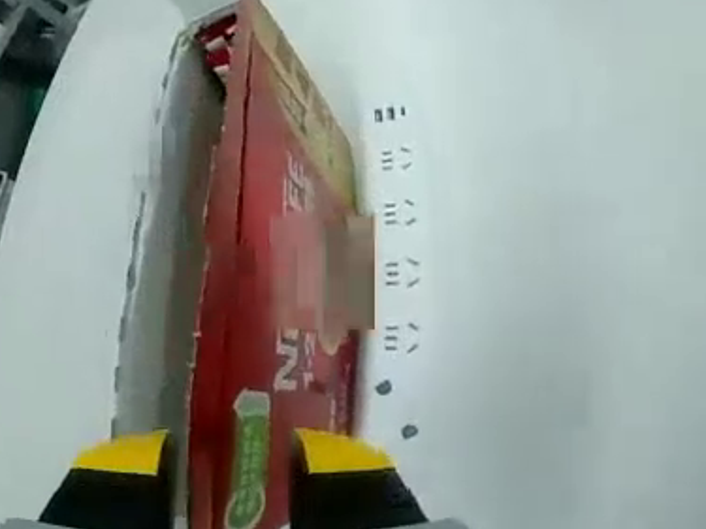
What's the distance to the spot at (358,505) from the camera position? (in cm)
That's 7 cm.
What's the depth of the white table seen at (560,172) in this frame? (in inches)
Depth: 10 in.
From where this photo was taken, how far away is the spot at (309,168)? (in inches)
Maybe 8 in.
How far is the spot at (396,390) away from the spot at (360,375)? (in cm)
It's about 3 cm.
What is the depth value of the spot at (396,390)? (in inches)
Somewhere near 10 in.
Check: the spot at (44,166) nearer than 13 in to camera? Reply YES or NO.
NO.
